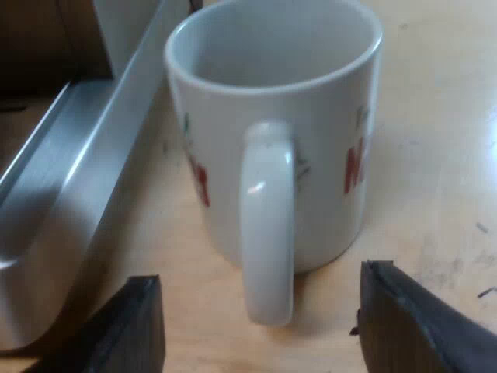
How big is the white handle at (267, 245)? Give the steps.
Physical size ≈ 7.0 cm
Opposite edges: (267, 121), (267, 324)
Size in pixels = 324 − 121 = 203 px
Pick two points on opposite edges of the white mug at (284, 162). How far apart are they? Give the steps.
Physical size ≈ 7.2 cm
Opposite edges: (190, 162), (366, 162)
Size in pixels = 366 − 190 = 176 px
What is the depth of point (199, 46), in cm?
19.8
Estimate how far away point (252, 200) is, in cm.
14.2
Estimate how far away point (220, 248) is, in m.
0.223
